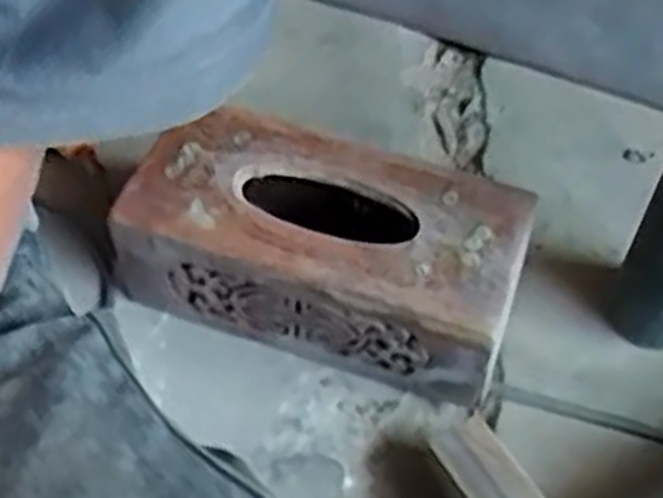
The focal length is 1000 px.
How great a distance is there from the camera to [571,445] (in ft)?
2.226

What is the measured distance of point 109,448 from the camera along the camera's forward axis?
10.00 inches

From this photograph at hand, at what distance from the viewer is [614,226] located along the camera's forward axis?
30.69 inches

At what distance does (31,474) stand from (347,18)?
0.707 meters

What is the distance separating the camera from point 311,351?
703 millimetres

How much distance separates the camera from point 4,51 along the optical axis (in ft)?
0.810

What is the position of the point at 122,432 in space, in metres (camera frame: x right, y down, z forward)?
(-0.053, 0.047, 0.263)

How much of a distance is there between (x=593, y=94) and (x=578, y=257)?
0.195m

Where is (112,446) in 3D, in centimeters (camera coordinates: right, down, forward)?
(-5.4, 4.9, 25.4)

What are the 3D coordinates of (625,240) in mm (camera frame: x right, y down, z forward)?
(228, -7, 764)

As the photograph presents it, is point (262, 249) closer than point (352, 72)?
Yes

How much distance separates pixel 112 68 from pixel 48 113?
0.065 ft

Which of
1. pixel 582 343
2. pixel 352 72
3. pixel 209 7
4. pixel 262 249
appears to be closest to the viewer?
pixel 209 7

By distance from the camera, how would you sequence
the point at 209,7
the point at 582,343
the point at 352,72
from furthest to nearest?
the point at 352,72 > the point at 582,343 > the point at 209,7

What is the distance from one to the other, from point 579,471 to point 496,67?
389 mm

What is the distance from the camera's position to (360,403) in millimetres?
692

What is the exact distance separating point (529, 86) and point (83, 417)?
69.8cm

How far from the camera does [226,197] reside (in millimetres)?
666

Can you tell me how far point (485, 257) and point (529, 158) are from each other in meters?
0.222

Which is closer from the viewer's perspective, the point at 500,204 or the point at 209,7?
the point at 209,7

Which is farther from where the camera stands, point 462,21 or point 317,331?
point 462,21

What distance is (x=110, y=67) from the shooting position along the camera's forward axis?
0.792 ft

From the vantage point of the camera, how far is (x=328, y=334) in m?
0.674
